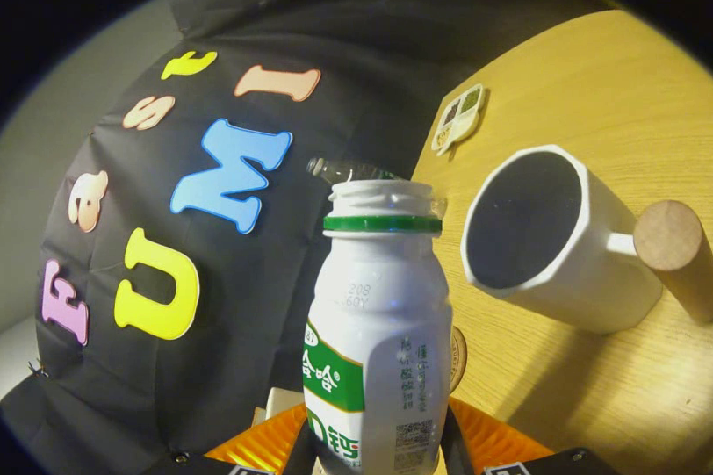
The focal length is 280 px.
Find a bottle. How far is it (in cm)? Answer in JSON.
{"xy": [378, 348], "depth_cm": 8.0}
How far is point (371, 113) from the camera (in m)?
0.729
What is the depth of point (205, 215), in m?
0.637
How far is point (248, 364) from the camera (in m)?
0.667
